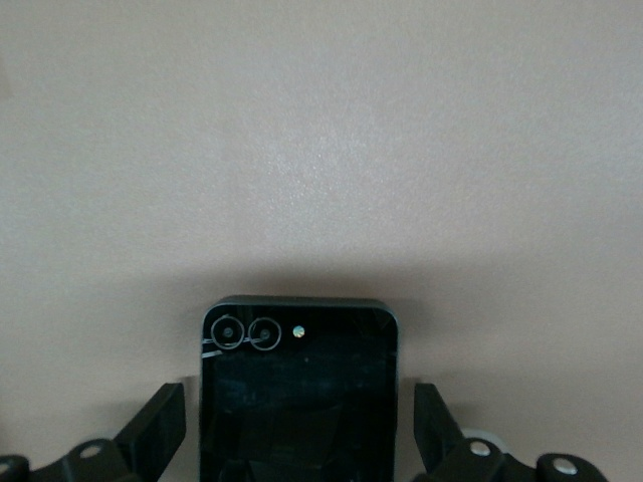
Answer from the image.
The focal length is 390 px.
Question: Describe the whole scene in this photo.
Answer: A glossy black device that looks like a smartphone, with two ringed camera lenses and a small flash, is at the bottom centre against a plain pale surface. Two black gripper fingers are open on either side of it. The rest of the view is empty apart from soft shadows.

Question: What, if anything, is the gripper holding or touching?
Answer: The gripper does not appear to be holding or touching anything, as there is a gap on each side between its open fingers and the item between them.

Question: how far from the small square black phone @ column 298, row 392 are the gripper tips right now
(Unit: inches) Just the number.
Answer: 1.2

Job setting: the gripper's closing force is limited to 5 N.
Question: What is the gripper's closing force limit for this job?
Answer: 5 N

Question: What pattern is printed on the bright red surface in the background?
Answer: The background surface is not bright red but a pale greyish beige, and it has no printed pattern.

